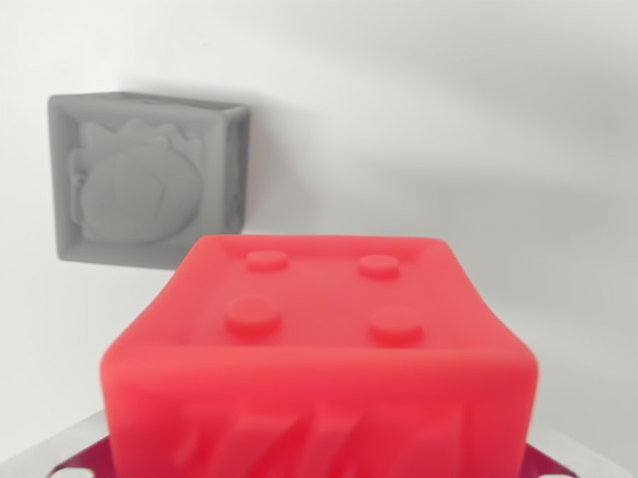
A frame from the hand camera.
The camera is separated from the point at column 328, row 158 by 21.1 cm.
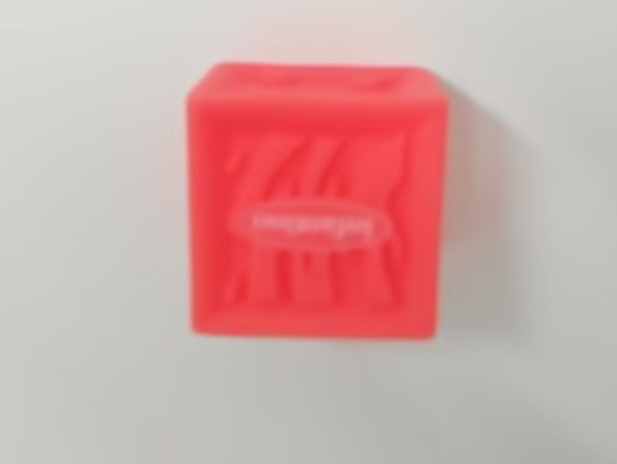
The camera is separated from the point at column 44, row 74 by 25.0 cm.
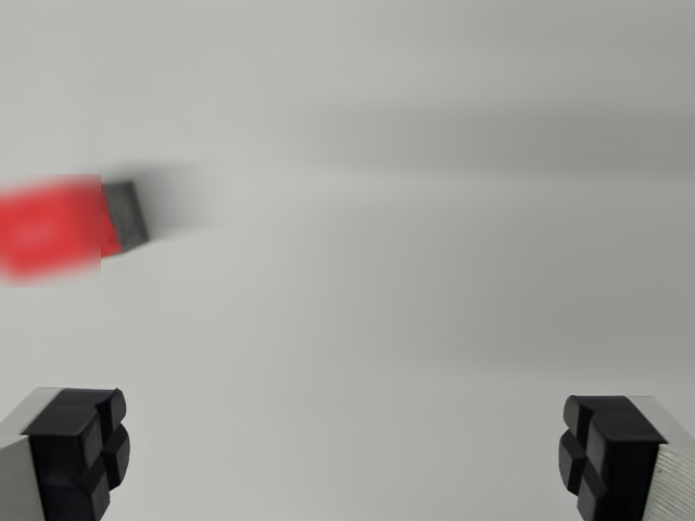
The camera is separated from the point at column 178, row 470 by 49.8 cm.
